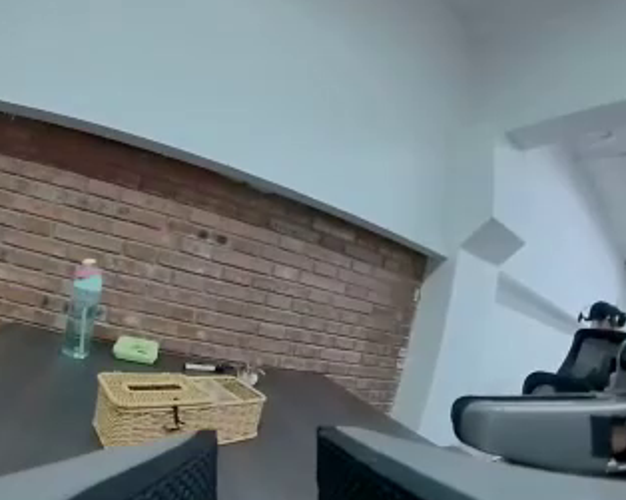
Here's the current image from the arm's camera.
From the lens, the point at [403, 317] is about 151.6 centimeters away.
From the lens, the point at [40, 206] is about 77.4 centimeters away.
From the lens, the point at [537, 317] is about 223.4 centimeters away.
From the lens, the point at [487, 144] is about 146.2 centimeters away.
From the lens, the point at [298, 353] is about 121.4 centimeters away.
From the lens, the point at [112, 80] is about 78.8 centimeters away.
